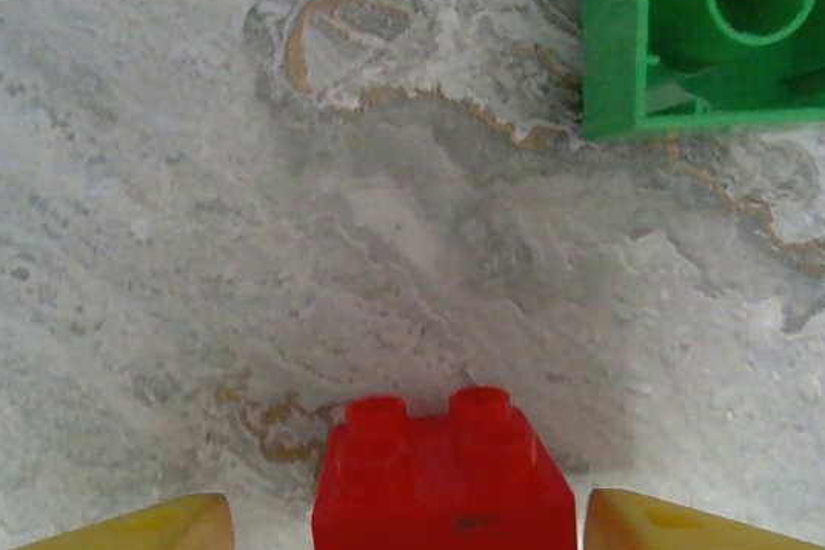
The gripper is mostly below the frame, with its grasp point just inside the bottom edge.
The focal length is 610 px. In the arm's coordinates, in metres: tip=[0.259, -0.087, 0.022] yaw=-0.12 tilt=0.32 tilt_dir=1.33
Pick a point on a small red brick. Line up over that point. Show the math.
Small red brick: at (447, 521)
Going straight down, the gripper lands at: (405, 525)
Offset right in the image ≈ 0.004 m
Offset up in the image ≈ 0.012 m
Image right, in the arm's axes = (cos(yaw), sin(yaw)) = (cos(-0.12), sin(-0.12)) = (0.993, -0.120)
Image up, in the arm's axes = (-sin(yaw), cos(yaw)) = (0.120, 0.993)
Move = offset right · image right + offset up · image up = 0.004 · (0.993, -0.120) + 0.012 · (0.120, 0.993) = (0.005, 0.011) m
Goal = tip + move = (0.259, -0.087) + (0.005, 0.011) = (0.264, -0.076) m
Length of the move = √(0.005² + 0.011²) = 0.012 m
Lined up before the move (within 0.02 m)? 0.012 < 0.02, so yes
